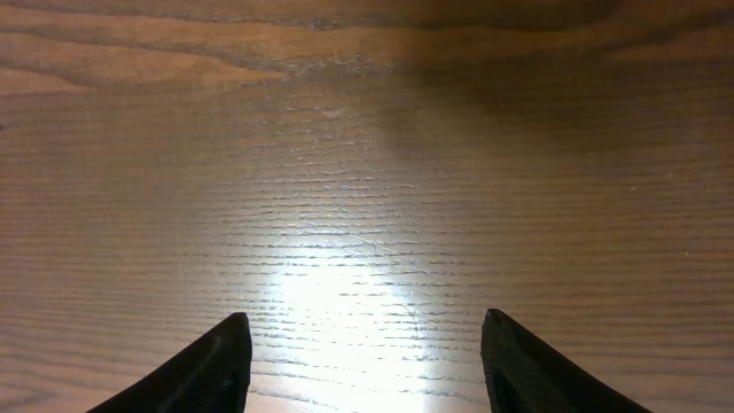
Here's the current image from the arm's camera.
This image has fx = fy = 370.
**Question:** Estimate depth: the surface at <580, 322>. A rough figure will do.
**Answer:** 18 cm

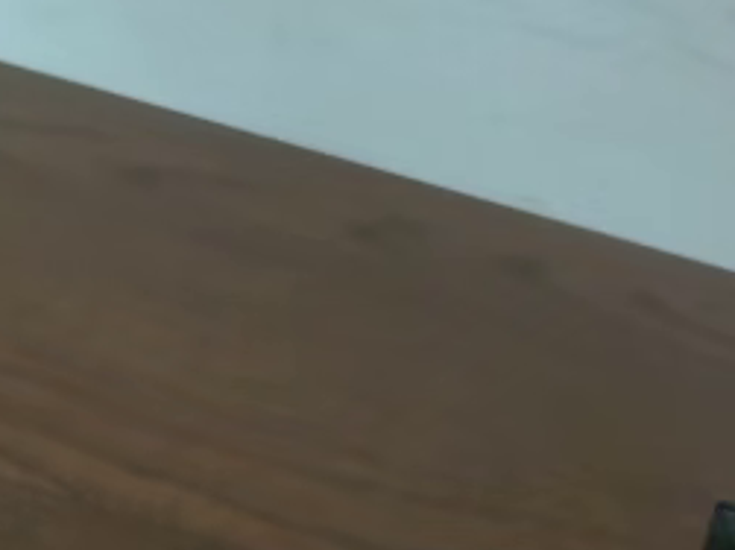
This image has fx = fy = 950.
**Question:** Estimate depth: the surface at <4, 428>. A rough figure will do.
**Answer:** 33 cm

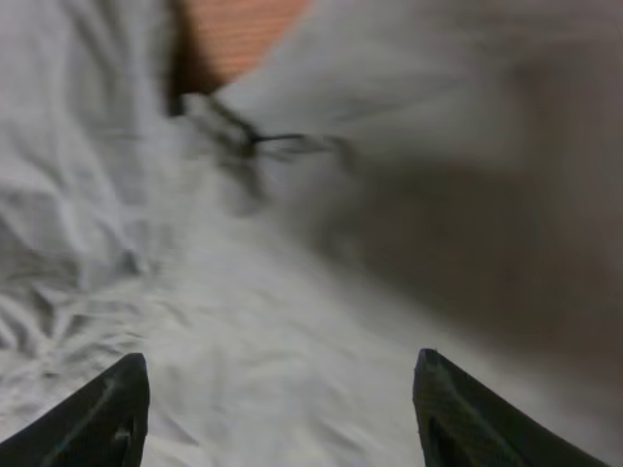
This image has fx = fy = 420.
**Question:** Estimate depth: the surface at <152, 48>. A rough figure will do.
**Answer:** 26 cm

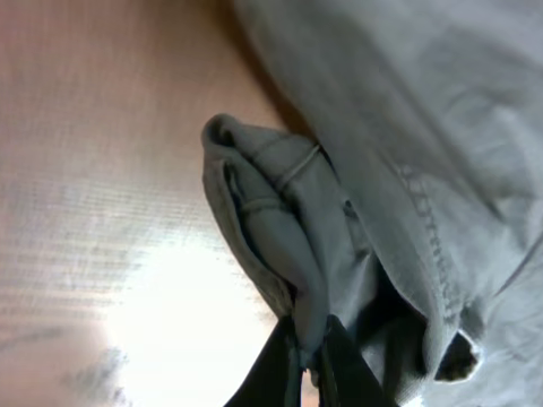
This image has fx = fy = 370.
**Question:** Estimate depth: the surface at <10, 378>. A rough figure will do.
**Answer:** 21 cm

